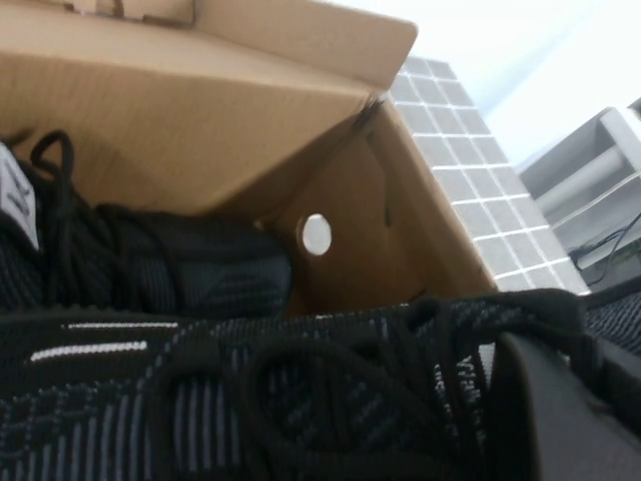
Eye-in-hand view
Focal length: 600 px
Can you tell how far the point at <584, 178> is from the camera?
A: 1.001 metres B: 0.686 metres
A
The point at <525, 277> is how far from the camera?
A: 0.507 metres B: 0.322 metres
A
Which of these two is further from the camera: the point at <315, 299>, the point at <153, 130>?
A: the point at <315, 299> B: the point at <153, 130>
A
Which is nearer to us in this shot, the point at <468, 192> or the point at <287, 132>?
A: the point at <468, 192> B: the point at <287, 132>
B
Find the real distance, not the image one, between the point at <287, 132> and the point at <315, 299>.
A: 0.158 metres B: 0.107 metres
B
Less than 0.2 metres from the camera: is that where the point at <273, 188> is?
A: No B: Yes
A
